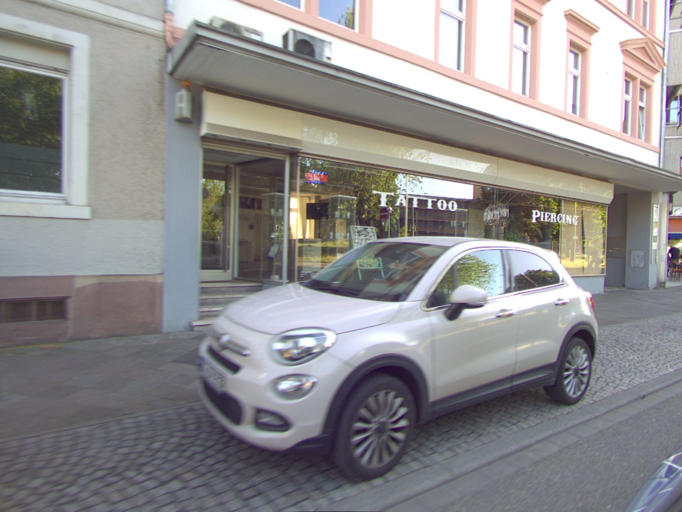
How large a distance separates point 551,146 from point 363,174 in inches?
233

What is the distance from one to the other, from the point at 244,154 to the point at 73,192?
302 centimetres

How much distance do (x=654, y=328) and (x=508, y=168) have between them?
14.6 ft

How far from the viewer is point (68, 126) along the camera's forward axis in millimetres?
5604

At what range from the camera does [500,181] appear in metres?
10.4

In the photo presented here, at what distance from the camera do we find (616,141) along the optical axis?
13.9 meters

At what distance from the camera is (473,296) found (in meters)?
3.92

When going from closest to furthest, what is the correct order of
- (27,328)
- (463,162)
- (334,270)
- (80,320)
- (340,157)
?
(334,270)
(27,328)
(80,320)
(340,157)
(463,162)

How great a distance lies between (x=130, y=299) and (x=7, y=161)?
224 cm

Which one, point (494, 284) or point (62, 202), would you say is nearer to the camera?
point (494, 284)

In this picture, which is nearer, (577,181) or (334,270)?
(334,270)

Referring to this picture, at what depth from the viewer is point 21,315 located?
5.29 meters

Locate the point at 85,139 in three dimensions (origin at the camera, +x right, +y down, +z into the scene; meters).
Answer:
(-3.36, -1.48, 5.54)

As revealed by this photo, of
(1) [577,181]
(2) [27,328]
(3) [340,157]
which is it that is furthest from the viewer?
(1) [577,181]

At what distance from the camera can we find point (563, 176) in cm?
1176

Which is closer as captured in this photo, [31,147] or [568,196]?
[31,147]

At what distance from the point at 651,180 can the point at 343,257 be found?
14709 millimetres

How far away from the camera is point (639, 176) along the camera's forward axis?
1354 centimetres

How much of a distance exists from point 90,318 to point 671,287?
18.5 m

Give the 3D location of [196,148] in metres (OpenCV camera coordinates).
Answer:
(-2.17, -1.55, 6.32)

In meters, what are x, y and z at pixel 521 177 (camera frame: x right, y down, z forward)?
(4.56, -1.90, 10.69)

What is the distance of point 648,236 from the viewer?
625 inches

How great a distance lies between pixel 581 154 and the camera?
1045 centimetres
